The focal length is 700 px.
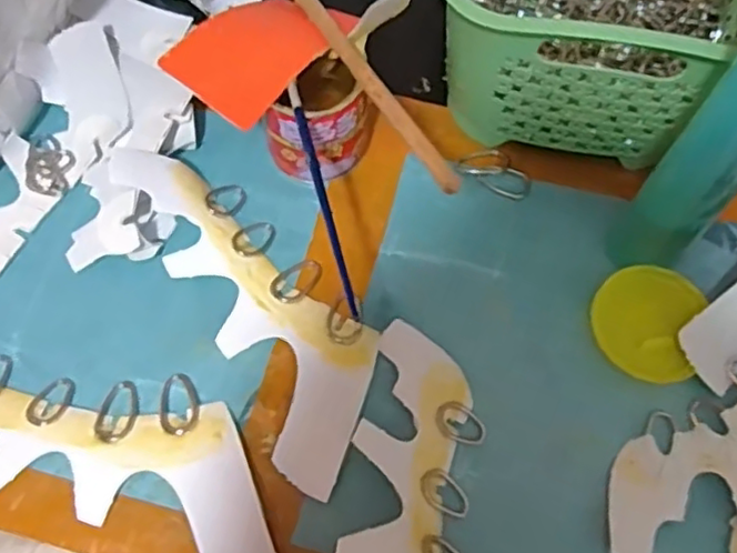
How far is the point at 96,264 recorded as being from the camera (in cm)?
41.4

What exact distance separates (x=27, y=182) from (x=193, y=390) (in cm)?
18.2

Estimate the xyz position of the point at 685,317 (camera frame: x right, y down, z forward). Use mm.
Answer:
(174, 22, 391)

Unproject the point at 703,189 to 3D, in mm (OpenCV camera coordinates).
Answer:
(157, -41, 334)

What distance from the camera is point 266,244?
0.421m

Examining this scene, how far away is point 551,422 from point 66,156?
33.7 centimetres

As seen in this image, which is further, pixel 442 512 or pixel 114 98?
pixel 114 98

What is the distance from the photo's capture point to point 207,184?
1.403 feet

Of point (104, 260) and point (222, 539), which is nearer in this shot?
point (222, 539)

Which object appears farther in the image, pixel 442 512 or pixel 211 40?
pixel 211 40

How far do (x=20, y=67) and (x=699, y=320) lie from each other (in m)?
0.433

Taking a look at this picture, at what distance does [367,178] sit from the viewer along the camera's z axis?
0.442 meters

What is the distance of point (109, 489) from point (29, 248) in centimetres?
16.1

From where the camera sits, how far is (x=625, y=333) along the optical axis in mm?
392

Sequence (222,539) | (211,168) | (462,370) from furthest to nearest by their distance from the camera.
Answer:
(211,168), (462,370), (222,539)

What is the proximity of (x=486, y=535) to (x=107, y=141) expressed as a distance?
0.323m

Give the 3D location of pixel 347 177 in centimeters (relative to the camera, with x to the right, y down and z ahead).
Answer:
(-1.3, -6.3, 44.2)

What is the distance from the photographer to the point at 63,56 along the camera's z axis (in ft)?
1.502

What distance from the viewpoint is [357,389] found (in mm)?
377

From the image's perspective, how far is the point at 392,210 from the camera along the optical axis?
17.03 inches

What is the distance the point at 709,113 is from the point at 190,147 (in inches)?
11.73

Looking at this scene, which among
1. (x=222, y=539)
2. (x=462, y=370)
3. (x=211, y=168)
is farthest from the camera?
(x=211, y=168)

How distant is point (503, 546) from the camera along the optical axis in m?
0.350
